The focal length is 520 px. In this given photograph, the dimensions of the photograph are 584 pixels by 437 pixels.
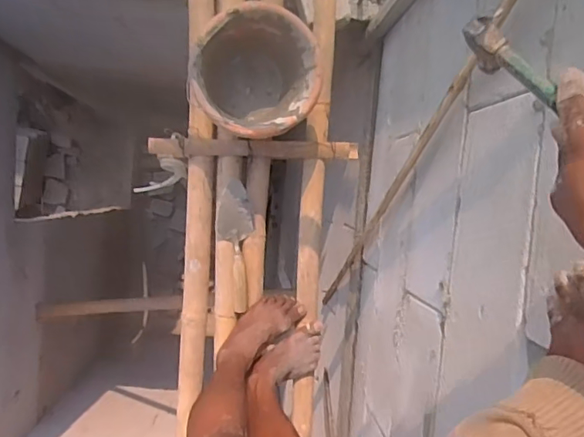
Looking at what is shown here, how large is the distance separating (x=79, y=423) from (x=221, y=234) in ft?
5.76

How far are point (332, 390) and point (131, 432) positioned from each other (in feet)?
4.13

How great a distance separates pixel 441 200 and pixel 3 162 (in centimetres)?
177.8

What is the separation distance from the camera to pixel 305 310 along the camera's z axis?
3.903 feet

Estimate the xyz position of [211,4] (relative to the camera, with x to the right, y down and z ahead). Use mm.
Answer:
(-176, -469, 1137)

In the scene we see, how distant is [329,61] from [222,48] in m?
0.23

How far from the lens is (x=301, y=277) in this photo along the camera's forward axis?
1.19m

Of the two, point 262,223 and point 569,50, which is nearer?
point 569,50

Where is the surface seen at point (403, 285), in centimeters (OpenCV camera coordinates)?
(20.8, 12.6, 98.1)

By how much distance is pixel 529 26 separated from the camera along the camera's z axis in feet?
1.94

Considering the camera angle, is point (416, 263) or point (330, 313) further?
point (330, 313)

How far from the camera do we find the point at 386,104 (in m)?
1.20

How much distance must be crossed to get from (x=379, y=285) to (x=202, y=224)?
0.42 metres

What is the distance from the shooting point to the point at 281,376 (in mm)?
1121

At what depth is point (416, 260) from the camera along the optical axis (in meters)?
0.92

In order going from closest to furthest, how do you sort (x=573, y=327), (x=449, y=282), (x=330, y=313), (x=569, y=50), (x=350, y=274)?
(x=573, y=327)
(x=569, y=50)
(x=449, y=282)
(x=350, y=274)
(x=330, y=313)

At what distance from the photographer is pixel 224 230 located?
1142mm

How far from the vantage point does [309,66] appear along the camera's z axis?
103.9 cm

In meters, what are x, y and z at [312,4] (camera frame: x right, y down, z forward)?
(0.046, -0.482, 1.180)

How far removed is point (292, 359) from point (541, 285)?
2.292 ft

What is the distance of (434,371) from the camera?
0.80 m

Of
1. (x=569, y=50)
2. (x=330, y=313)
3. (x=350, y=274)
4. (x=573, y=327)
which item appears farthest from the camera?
(x=330, y=313)

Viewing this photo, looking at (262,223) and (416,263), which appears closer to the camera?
(416,263)
